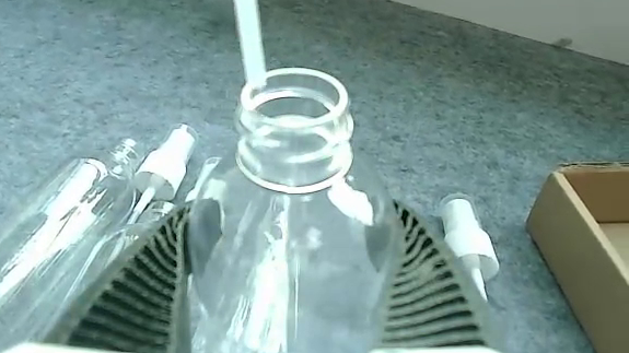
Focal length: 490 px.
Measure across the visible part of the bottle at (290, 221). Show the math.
True span ≈ 4.7 cm
Endpoints: (189, 221), (395, 221)
Span in pixels = 395 - 189 = 206 px
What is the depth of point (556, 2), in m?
0.408
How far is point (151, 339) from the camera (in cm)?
8.9
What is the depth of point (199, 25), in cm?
40.7
